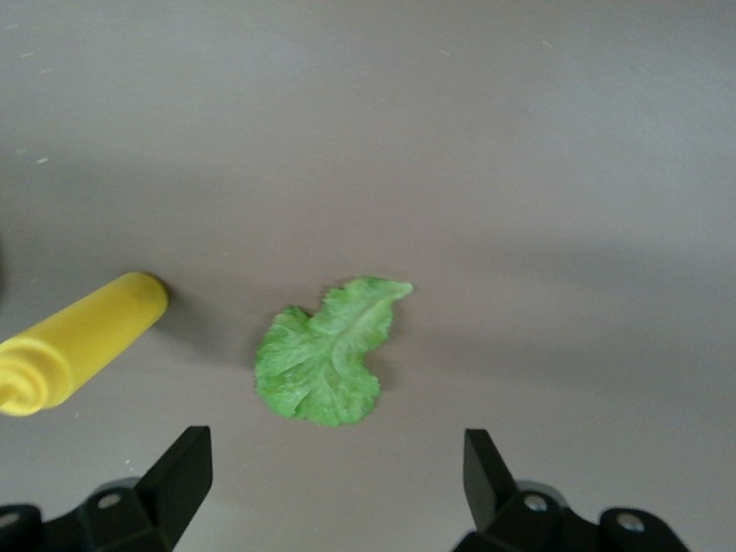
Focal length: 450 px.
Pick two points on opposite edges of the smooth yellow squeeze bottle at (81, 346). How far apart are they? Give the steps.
True size ≈ 4.9 cm
Edges: (61, 310), (96, 372)
Size in pixels = √((96 − 61)² + (372 − 310)²) = 71 px
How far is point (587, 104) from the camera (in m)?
0.328
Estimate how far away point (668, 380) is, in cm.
39.3
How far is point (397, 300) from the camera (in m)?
0.383
